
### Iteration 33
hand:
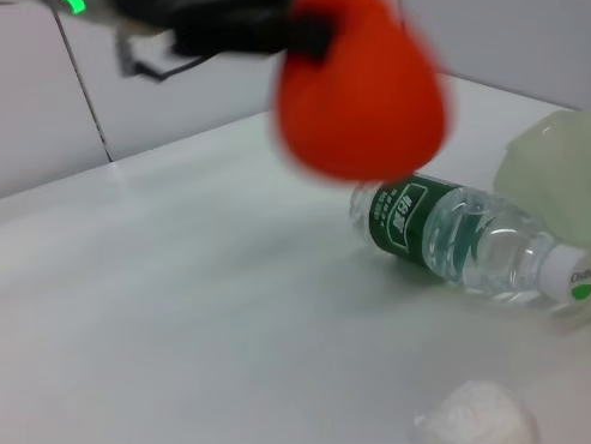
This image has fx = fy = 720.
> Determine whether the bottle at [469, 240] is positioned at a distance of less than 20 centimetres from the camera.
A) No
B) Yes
A) No
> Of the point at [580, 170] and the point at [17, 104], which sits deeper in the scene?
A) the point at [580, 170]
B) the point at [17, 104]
B) the point at [17, 104]
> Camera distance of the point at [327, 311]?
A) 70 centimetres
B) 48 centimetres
B) 48 centimetres

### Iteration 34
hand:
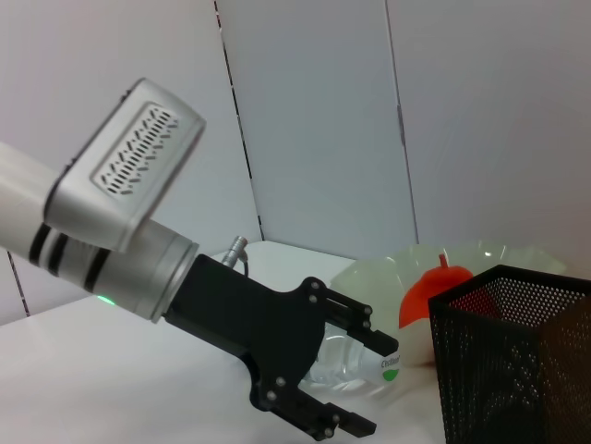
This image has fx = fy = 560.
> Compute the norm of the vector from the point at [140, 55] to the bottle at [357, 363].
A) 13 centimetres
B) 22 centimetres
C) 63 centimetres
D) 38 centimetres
C) 63 centimetres
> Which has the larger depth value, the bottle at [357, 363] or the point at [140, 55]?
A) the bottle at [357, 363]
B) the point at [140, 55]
B) the point at [140, 55]
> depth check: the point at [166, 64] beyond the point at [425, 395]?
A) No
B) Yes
B) Yes

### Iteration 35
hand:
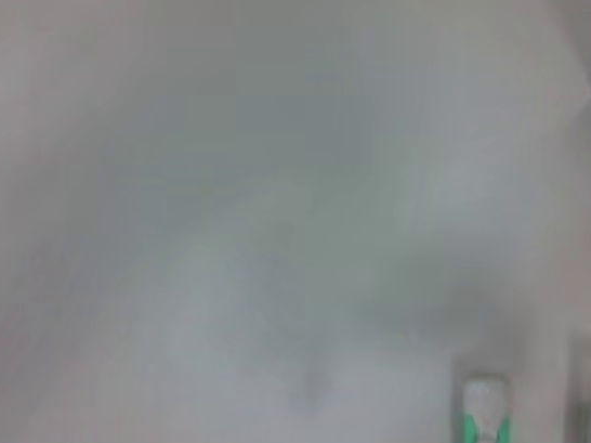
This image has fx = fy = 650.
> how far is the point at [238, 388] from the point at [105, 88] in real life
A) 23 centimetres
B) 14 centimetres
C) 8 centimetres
B) 14 centimetres
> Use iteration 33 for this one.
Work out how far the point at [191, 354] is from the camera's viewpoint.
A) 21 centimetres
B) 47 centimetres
B) 47 centimetres

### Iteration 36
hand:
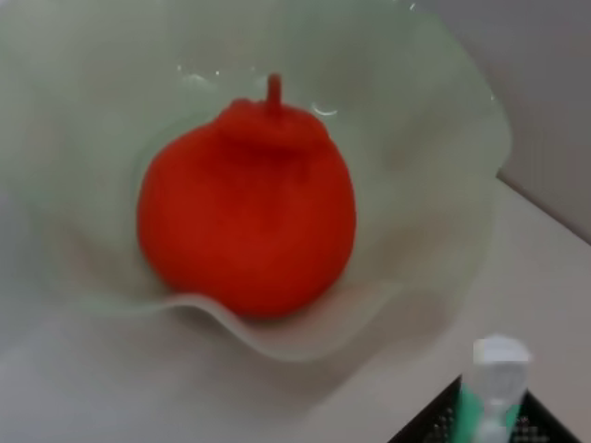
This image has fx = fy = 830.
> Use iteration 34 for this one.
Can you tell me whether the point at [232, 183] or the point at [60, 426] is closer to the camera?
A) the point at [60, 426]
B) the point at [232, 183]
A) the point at [60, 426]
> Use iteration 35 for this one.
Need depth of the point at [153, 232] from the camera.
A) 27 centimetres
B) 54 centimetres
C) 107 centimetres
A) 27 centimetres

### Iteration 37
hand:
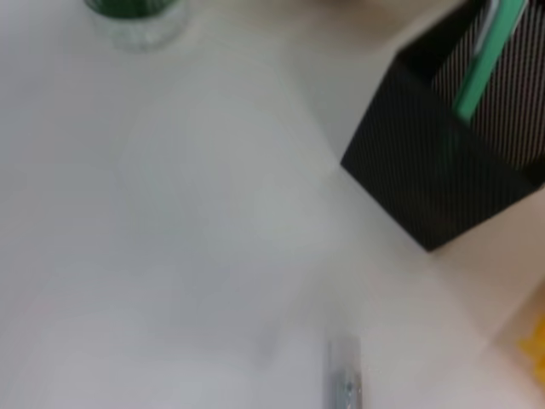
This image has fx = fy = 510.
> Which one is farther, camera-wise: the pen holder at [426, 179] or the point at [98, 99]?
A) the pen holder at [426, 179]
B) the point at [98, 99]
B) the point at [98, 99]
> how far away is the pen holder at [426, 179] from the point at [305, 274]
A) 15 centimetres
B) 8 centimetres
B) 8 centimetres
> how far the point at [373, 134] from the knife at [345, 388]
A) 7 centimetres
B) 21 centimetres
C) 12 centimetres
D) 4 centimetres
C) 12 centimetres
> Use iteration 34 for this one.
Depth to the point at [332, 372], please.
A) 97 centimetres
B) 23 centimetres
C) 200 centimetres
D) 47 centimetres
D) 47 centimetres
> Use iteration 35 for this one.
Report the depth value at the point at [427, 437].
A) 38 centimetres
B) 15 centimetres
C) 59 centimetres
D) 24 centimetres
D) 24 centimetres
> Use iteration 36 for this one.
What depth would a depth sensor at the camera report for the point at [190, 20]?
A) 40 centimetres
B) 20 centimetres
A) 40 centimetres
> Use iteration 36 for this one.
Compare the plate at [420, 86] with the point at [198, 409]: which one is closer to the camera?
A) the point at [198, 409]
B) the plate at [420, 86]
A) the point at [198, 409]
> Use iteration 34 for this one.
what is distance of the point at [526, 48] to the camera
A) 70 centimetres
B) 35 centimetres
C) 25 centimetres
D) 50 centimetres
D) 50 centimetres
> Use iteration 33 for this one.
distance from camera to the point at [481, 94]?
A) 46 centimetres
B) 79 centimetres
B) 79 centimetres
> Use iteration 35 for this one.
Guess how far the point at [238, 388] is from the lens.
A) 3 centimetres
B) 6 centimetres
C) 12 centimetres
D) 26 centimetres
D) 26 centimetres
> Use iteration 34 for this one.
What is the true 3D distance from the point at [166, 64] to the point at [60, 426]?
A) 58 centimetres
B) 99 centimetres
A) 58 centimetres
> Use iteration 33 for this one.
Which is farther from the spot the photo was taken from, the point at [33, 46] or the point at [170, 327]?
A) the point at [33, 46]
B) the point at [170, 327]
A) the point at [33, 46]
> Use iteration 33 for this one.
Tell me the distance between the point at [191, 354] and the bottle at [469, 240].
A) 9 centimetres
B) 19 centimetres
B) 19 centimetres
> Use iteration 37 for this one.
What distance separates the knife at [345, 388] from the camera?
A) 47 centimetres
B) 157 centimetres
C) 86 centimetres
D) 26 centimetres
D) 26 centimetres
